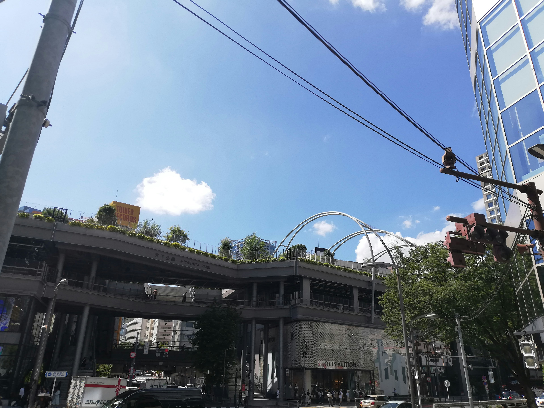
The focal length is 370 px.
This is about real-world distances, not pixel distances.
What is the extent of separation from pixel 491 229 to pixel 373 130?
13.9 ft

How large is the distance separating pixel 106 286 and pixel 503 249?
146 feet

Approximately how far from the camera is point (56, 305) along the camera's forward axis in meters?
42.3

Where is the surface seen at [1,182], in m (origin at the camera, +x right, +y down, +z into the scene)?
(-2.92, -0.23, 3.98)

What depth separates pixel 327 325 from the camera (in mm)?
49594

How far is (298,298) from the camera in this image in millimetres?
49062

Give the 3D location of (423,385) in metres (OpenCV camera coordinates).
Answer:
(22.63, 27.02, 54.91)

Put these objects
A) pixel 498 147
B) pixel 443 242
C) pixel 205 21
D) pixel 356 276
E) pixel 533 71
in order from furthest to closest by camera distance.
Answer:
pixel 356 276
pixel 443 242
pixel 498 147
pixel 533 71
pixel 205 21

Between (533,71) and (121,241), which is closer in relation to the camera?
(533,71)

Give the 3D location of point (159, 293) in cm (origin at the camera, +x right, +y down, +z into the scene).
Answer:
(-1950, 1543, 6369)

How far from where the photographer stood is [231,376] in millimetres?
43625

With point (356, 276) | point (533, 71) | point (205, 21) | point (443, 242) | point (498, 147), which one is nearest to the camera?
point (205, 21)

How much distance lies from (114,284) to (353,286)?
36073 millimetres

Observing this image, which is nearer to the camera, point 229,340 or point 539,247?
point 539,247

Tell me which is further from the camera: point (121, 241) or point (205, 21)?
point (121, 241)

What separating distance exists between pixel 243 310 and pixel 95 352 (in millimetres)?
22508

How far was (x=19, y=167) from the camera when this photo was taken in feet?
13.5

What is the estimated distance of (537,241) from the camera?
41.5 ft

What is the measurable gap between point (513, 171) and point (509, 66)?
528 cm

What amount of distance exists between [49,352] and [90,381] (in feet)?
94.3

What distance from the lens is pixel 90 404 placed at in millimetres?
26406

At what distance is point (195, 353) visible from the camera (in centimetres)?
4175

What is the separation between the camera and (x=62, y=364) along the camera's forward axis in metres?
42.2
